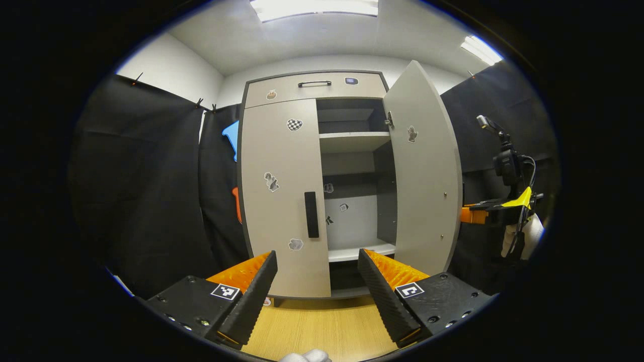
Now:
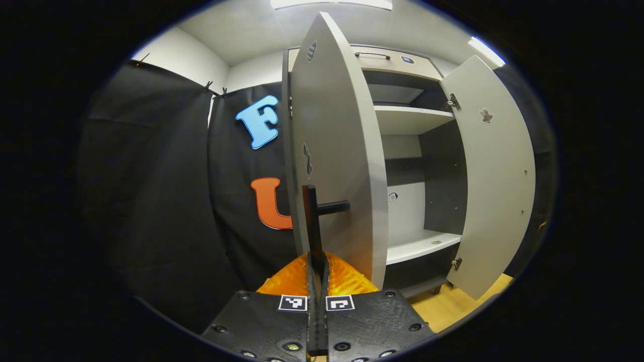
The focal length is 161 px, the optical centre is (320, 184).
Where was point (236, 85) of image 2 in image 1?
[224, 101]
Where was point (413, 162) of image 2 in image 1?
[367, 176]
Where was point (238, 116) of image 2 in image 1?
[224, 132]
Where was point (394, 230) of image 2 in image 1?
[345, 236]
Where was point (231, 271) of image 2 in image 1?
[215, 263]
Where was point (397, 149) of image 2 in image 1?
[349, 165]
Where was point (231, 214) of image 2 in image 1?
[216, 215]
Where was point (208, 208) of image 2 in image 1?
[198, 209]
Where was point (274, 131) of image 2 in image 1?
hidden
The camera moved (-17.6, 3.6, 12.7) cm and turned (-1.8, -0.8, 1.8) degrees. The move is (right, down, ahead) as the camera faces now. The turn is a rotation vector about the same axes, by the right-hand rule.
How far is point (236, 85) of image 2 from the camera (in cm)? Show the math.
Same point in image 1: (224, 101)
Lens distortion: too large to triangulate
Depth ≈ 98.4 cm
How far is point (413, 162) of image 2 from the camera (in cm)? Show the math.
Same point in image 1: (367, 176)
Lens distortion: too large to triangulate
Depth ≈ 59.7 cm
